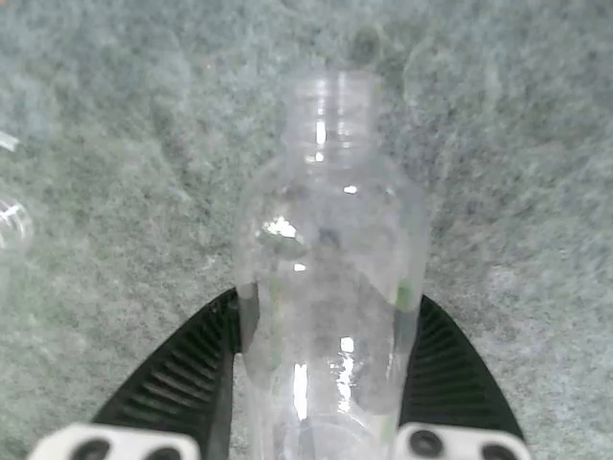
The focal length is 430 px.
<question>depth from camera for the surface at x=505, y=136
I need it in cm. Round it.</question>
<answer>11 cm</answer>
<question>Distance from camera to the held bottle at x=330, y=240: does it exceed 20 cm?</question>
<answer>no</answer>
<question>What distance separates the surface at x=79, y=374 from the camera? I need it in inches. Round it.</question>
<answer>6 in</answer>
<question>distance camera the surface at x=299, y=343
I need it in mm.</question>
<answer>125 mm</answer>
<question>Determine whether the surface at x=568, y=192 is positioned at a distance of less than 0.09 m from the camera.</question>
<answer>no</answer>
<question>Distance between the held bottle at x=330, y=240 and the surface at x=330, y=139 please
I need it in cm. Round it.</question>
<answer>3 cm</answer>
